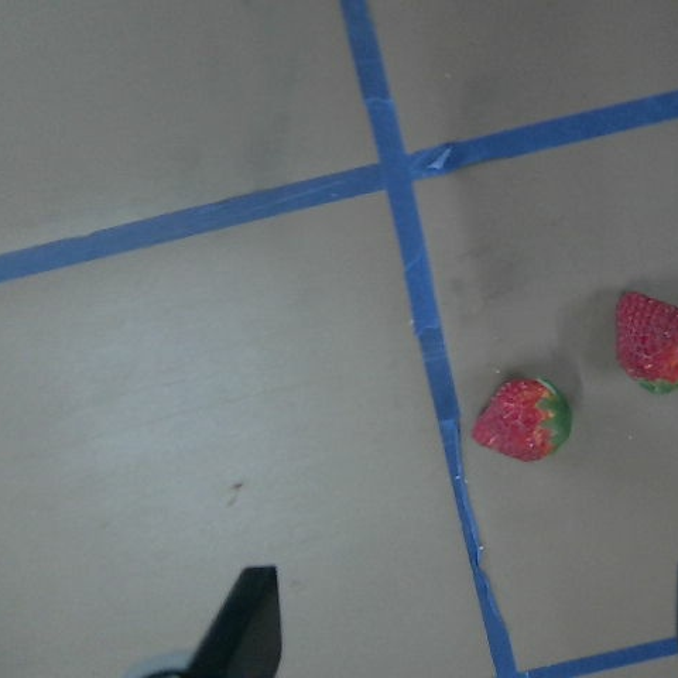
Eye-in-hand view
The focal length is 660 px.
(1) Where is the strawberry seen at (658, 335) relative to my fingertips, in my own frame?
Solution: 2.8 in to the right; 2.0 in up; 3.3 in forward
